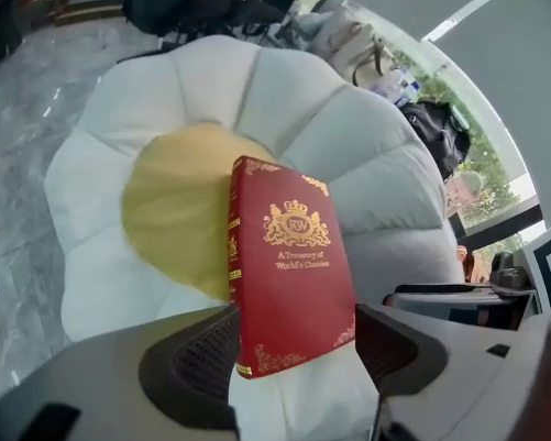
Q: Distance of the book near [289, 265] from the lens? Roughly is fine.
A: 19 centimetres
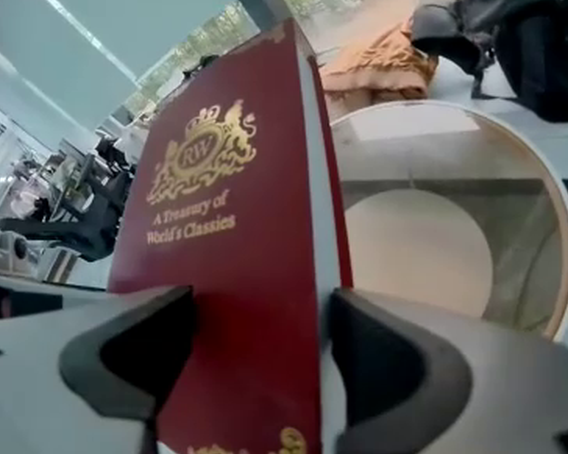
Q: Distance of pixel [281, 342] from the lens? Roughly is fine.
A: 8 centimetres
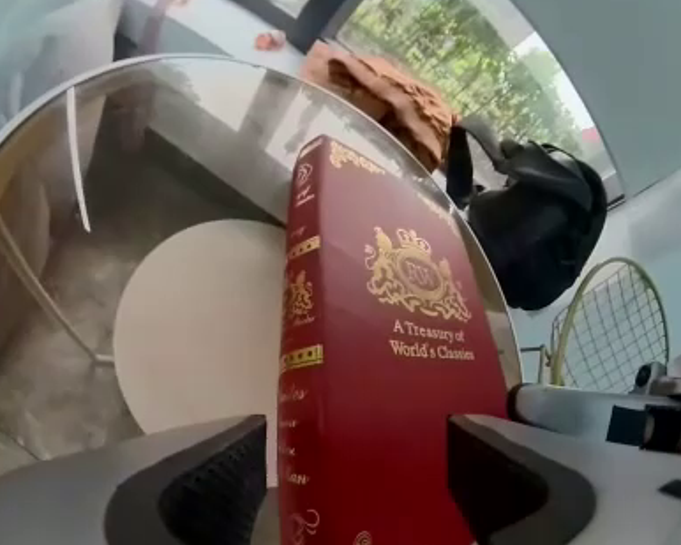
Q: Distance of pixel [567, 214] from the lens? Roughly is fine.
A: 40 centimetres
